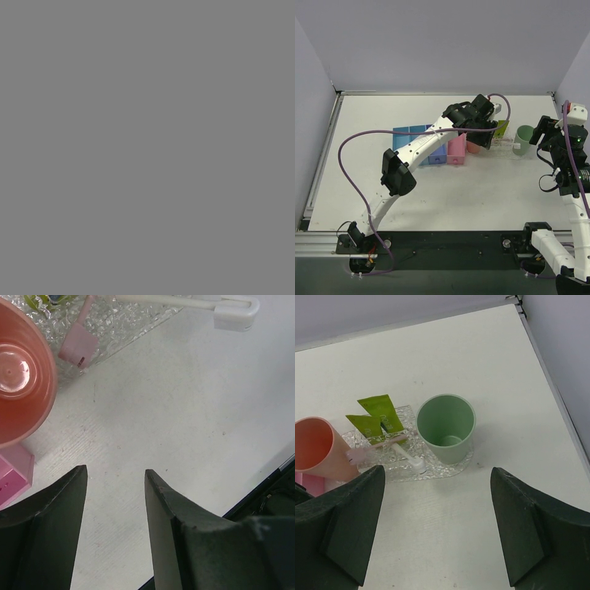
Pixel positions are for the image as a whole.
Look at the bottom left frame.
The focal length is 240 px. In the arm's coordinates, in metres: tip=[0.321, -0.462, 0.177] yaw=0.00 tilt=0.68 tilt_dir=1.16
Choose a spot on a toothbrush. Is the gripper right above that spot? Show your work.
Toothbrush: pixel (79, 345)
Spot straight below the gripper: (80, 426)
Offset right in the picture ≈ -0.013 m
Offset up in the picture ≈ 0.079 m
Picture right, in the arm's axes = (cos(yaw), sin(yaw)) = (cos(0.00), sin(0.00)) = (1.000, 0.000)
Picture up, in the arm's axes = (-sin(yaw), cos(yaw)) = (0.000, 1.000)
Move = offset right × picture right + offset up × picture up = -0.013 × (1.000, 0.000) + 0.079 × (0.000, 1.000) = (-0.013, 0.079) m
Target = tip + move = (0.321, -0.462) + (-0.013, 0.079) = (0.308, -0.383) m
Distance to move = √((-0.013)² + 0.079²) = 0.080 m
Lined up (within 0.02 m)? 0.080 ≥ 0.02, so no
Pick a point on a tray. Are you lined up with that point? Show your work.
Tray: pixel (133, 323)
Spot straight below the gripper: (80, 426)
Offset right in the picture ≈ 0.063 m
Offset up in the picture ≈ 0.118 m
Picture right, in the arm's axes = (cos(yaw), sin(yaw)) = (cos(0.00), sin(0.00)) = (1.000, 0.000)
Picture up, in the arm's axes = (-sin(yaw), cos(yaw)) = (0.000, 1.000)
Move = offset right × picture right + offset up × picture up = 0.063 × (1.000, 0.000) + 0.118 × (0.000, 1.000) = (0.063, 0.118) m
Target = tip + move = (0.321, -0.462) + (0.063, 0.118) = (0.384, -0.344) m
Distance to move = √(0.063² + 0.118²) = 0.134 m
Lined up (within 0.02 m)? 0.134 ≥ 0.02, so no
